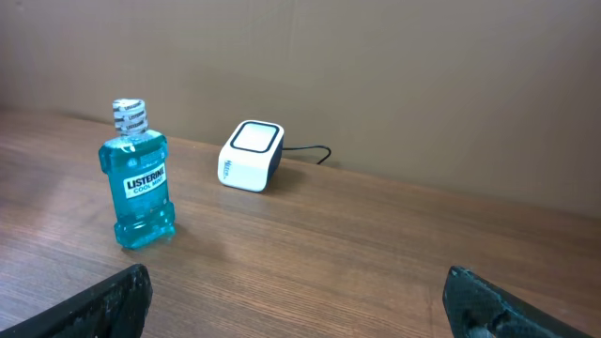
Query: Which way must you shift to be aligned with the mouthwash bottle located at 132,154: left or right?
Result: left
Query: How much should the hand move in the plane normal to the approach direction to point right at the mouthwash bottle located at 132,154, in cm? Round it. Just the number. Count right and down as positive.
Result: -18, 5
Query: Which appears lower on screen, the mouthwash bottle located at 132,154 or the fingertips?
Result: the fingertips
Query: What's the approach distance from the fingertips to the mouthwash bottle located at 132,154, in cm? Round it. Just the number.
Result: 23
